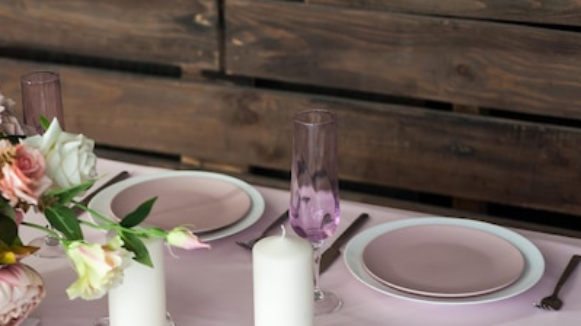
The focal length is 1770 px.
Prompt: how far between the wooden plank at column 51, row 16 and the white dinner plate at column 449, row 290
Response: Approx. 1.4 m

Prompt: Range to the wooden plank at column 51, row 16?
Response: Approx. 3.3 m

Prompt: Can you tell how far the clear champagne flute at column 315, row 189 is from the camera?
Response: Approx. 2.0 m

